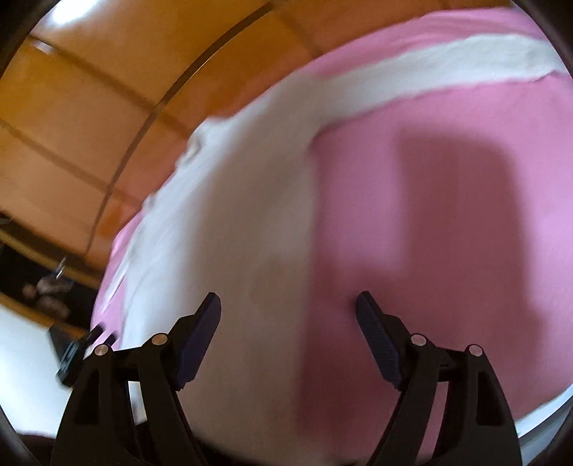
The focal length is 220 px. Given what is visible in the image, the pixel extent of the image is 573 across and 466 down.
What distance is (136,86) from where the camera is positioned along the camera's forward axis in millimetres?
324

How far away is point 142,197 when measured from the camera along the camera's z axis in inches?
25.53

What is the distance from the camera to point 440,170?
0.470 feet

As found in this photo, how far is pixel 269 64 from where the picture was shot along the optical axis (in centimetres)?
36.9

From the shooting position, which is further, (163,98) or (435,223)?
(163,98)

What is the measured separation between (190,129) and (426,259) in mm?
573

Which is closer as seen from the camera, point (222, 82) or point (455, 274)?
point (455, 274)

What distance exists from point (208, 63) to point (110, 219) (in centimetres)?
73.8

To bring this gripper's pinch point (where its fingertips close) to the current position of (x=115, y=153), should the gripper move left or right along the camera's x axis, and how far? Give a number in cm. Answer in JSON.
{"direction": "left", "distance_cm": 50.3}

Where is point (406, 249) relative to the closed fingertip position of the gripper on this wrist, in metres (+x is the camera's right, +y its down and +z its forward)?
(0.086, -0.029, 0.014)

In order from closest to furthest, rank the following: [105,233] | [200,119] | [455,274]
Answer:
[455,274]
[200,119]
[105,233]

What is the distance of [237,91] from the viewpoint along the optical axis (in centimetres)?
41.7

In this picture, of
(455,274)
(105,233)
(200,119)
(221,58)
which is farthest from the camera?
(105,233)

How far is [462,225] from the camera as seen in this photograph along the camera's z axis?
0.405 ft

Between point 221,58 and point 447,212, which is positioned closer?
point 447,212

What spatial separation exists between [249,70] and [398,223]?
17.86 inches

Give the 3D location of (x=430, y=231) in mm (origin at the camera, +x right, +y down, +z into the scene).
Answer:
(106, -6, 138)

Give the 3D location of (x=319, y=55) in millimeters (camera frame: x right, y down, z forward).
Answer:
(74, -408, 356)

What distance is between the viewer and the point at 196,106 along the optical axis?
0.427 m

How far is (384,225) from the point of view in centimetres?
15.8

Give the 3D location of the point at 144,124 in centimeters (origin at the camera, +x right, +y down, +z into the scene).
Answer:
(-36.7, -29.6, 42.3)

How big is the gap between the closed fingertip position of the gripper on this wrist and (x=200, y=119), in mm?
521

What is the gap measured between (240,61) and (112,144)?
0.421 m

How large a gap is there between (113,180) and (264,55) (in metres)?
0.596

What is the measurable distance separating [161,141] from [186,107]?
0.131 metres

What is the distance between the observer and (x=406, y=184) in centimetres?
15.9
